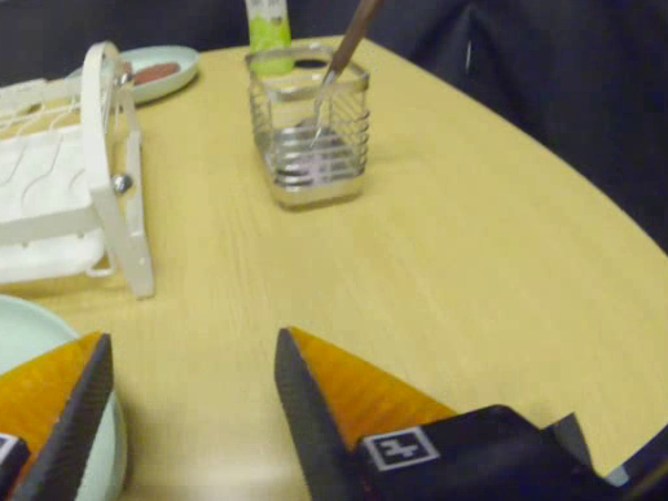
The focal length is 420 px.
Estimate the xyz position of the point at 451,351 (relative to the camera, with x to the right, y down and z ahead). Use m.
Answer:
(0.068, 0.065, 0.219)

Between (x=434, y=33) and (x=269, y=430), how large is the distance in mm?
926

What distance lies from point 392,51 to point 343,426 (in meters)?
0.895

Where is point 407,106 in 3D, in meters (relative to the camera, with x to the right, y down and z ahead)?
(0.091, -0.177, 0.442)

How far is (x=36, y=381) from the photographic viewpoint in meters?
0.094

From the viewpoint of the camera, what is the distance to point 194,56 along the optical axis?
521mm

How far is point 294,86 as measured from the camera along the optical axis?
248 millimetres

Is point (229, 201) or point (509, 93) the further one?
point (509, 93)

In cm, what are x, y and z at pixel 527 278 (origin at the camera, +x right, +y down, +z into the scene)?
(13.3, 2.8, 25.8)

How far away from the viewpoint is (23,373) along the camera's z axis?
0.096 m

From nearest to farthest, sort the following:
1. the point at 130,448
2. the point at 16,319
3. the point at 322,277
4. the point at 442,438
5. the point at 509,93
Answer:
the point at 442,438, the point at 130,448, the point at 16,319, the point at 322,277, the point at 509,93

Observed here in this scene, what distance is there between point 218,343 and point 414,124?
0.316 meters

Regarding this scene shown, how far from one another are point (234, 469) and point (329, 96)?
0.246 metres

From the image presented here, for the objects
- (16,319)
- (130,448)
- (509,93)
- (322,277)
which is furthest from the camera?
(509,93)

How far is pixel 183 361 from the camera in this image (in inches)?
8.05

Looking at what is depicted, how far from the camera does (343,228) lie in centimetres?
29.4

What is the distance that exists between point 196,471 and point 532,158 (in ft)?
1.261

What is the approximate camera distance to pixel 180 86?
18.64 inches

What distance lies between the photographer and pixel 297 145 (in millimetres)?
274

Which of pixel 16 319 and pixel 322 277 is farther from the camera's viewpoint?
pixel 322 277

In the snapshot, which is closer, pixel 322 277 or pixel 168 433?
pixel 168 433

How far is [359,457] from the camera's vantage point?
0.081m

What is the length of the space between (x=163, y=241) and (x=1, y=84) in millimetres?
691
